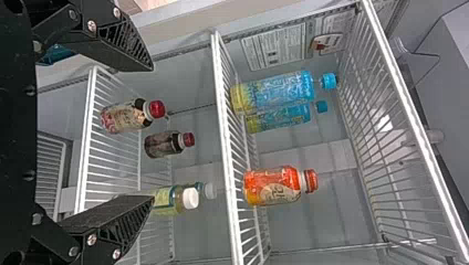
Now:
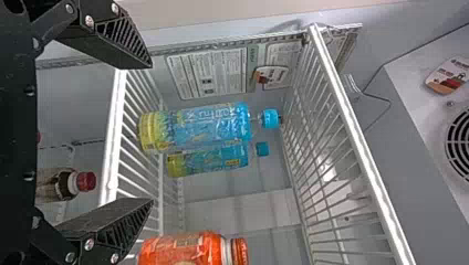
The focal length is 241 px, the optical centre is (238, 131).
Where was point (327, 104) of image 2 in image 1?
[379, 63]
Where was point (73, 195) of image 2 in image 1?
[181, 150]
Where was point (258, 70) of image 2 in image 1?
[315, 39]
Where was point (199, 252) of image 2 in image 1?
[283, 177]
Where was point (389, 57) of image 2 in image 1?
[449, 8]
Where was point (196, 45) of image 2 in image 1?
[264, 27]
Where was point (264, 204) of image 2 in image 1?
[325, 153]
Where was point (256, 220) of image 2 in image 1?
[318, 165]
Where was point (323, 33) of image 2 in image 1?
[374, 1]
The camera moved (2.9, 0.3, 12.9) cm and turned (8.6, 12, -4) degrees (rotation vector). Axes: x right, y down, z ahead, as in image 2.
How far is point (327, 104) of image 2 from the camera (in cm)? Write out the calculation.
Same point in image 1: (379, 63)
Lens distortion: small
With the camera's turn undone = (379, 63) rotated by (-8.6, -12, 4) degrees = (318, 112)
Shift in x = 318 - 327 = -9 px, too small to triangulate
Depth ≈ 35.5 cm
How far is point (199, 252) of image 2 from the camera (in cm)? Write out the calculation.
Same point in image 1: (283, 177)
Lens distortion: small
With the camera's turn undone = (283, 177) rotated by (-8.6, -12, 4) degrees = (228, 216)
Shift in y = 216 - 252 = -36 px
Pixels from centre = 216 - 131 = 85 px
Depth = (focal length · move down - pixels from centre · move ahead) / shift = (241 · 0.3 - 85 · 12.9) / (-36) = (72.3 - 1096.5) / (-36) = -1024.2 / (-36) = 28.5 cm
